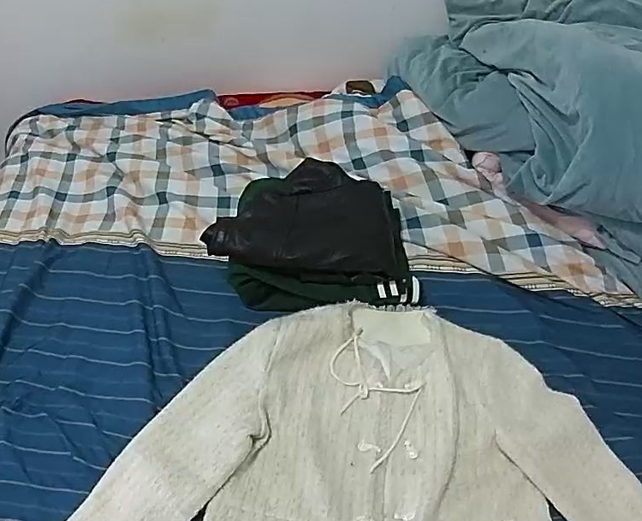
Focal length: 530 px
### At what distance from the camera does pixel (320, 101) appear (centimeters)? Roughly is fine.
The camera is 114 centimeters from pixel (320, 101).

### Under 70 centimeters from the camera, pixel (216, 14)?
No

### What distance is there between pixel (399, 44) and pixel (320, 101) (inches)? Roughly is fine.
About 10 inches apart.

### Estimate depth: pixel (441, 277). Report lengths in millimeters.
856 millimeters from the camera.

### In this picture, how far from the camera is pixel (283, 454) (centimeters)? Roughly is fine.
63 centimeters or so.

